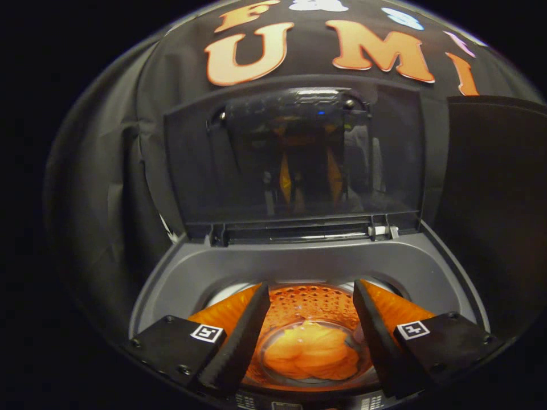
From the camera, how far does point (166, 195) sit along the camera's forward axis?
63.8 cm

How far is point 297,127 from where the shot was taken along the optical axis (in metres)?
0.21

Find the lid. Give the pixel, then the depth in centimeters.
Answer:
[295,165], 23.3 centimeters

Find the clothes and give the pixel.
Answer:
(311, 354)

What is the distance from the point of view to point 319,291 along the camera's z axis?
0.754 ft

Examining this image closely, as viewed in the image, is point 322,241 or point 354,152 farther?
point 322,241

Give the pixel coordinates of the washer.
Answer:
(306, 267)

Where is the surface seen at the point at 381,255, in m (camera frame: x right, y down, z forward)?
(0.137, 0.075, 0.204)

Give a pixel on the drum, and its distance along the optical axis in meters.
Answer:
(306, 304), 0.222 meters

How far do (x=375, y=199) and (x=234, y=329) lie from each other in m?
0.23

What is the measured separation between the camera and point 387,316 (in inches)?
2.85

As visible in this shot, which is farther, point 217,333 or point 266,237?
point 266,237

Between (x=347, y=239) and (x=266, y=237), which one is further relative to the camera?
(x=266, y=237)

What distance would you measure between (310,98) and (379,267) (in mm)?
272

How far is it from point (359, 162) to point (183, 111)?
0.27 meters

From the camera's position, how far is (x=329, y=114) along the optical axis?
0.647 feet

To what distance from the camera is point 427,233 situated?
0.19 m

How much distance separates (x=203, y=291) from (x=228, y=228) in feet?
0.40

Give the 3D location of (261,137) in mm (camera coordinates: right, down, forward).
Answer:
(-19, -100, 228)

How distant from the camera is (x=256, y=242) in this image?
26.5 centimetres

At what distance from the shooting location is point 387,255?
20.1 cm
